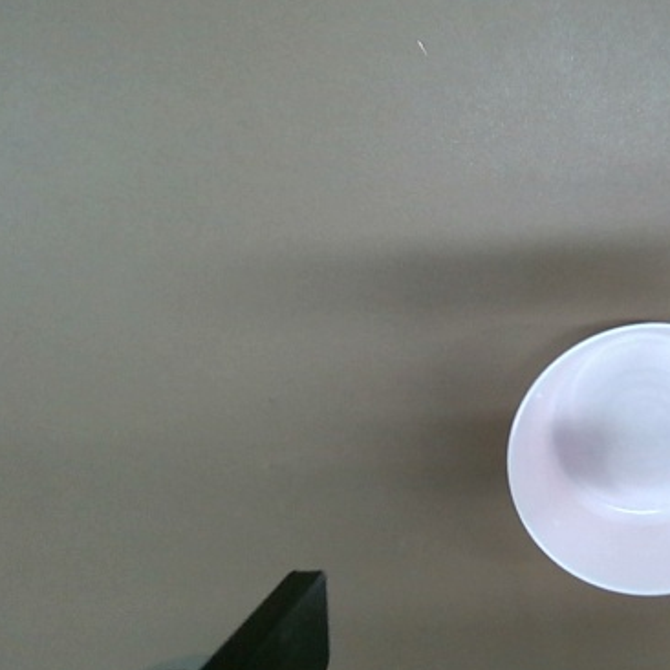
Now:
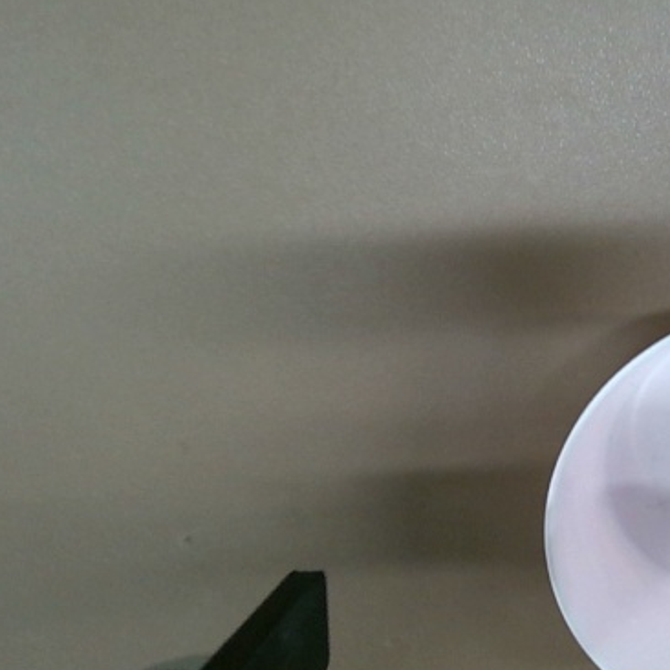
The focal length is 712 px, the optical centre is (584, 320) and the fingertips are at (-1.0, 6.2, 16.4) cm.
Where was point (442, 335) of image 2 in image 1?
[438, 328]
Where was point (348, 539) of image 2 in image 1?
[377, 465]
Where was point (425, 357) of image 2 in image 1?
[426, 342]
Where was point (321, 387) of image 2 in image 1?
[357, 360]
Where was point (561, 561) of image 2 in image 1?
[520, 488]
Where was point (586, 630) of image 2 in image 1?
[540, 533]
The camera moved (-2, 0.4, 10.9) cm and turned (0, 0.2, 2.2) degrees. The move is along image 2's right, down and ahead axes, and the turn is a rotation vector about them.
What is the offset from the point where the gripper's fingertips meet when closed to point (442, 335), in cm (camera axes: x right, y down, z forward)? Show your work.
Match in image 1: (438, 328)
Lens distortion: small
With the camera's turn undone = (438, 328) rotated by (0, -0.2, -2.2) degrees = (436, 334)
Disparity in x = 436 − 442 = -6 px, too small to triangulate
Depth ≈ 21.3 cm
Right of the camera = (x − centre x) × depth / focal length = (442 − 584) × 21.3 / 712 = -4.2 cm
Down from the camera = (y − centre y) × depth / focal length = (335 − 320) × 21.3 / 712 = 0.4 cm
Offset = (right, down, depth) − fingertips = (-4.2, 0.4, 21.3) − (-1.0, 6.2, 16.4) = (-3.2, -5.8, 4.9) cm
Is that point where the fingertips would close? no
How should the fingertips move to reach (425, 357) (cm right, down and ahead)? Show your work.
Match in image 1: (426, 342)
Lens distortion: small
With the camera's turn undone = (426, 342) rotated by (0, -0.2, -2.2) degrees = (424, 348)
Disparity in y = 348 − 357 = -9 px, too small to triangulate
Depth ≈ 21.5 cm
Right of the camera = (x − centre x) × depth / focal length = (425 − 584) × 21.5 / 712 = -4.8 cm
Down from the camera = (y − centre y) × depth / focal length = (357 − 320) × 21.5 / 712 = 1.1 cm
Offset = (right, down, depth) − fingertips = (-4.8, 1.1, 21.5) − (-1.0, 6.2, 16.4) = (-3.8, -5.1, 5.1) cm
Is that point where the fingertips would close? no
